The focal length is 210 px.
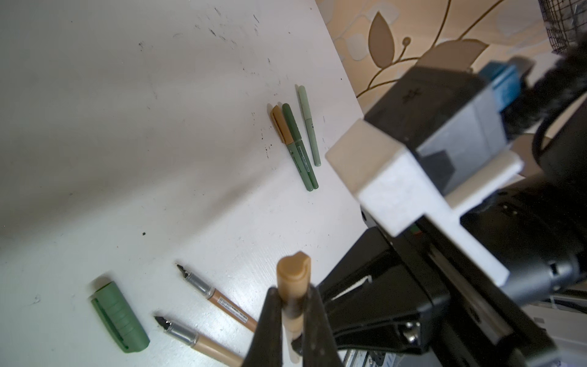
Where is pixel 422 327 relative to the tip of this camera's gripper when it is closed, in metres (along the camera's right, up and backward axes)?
(0.063, -0.014, -0.004)

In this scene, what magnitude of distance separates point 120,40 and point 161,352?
28.1 centimetres

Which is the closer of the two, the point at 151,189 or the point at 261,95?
the point at 151,189

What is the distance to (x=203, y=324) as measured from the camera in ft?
0.675

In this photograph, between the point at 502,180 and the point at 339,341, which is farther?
the point at 339,341

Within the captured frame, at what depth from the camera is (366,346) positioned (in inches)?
4.89

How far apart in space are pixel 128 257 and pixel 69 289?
0.037m

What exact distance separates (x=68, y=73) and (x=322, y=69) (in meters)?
0.393

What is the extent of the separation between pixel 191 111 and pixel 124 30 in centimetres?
9.2

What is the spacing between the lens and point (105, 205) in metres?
0.174

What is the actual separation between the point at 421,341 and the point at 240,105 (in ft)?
0.949

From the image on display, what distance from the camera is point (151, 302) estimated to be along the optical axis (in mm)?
182

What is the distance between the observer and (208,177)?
237mm

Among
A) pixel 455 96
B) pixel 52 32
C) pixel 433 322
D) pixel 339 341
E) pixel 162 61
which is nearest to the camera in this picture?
pixel 455 96

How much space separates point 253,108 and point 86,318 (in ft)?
0.869

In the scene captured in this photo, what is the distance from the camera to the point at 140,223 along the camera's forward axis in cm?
18.8

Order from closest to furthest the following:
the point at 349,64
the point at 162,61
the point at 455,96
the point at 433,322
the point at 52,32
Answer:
the point at 455,96
the point at 433,322
the point at 52,32
the point at 162,61
the point at 349,64

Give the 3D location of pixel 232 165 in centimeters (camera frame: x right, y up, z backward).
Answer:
(-7.6, 2.1, -26.0)

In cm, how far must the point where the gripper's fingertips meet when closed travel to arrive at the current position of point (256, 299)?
17.8

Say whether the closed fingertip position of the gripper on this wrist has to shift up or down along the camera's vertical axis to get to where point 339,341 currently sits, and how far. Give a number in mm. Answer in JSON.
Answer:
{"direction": "down", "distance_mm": 39}

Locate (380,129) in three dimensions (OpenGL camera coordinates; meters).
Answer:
(0.030, 0.017, -0.070)

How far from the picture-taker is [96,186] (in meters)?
0.173

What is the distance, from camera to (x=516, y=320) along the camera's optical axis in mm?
79

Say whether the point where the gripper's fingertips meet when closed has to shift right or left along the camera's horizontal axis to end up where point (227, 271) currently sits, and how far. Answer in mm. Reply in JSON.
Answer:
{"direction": "left", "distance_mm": 73}

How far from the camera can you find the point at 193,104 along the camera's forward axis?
0.795 ft

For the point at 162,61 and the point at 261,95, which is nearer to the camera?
the point at 162,61

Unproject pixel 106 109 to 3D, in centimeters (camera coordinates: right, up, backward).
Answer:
(-17.2, 6.4, -18.8)
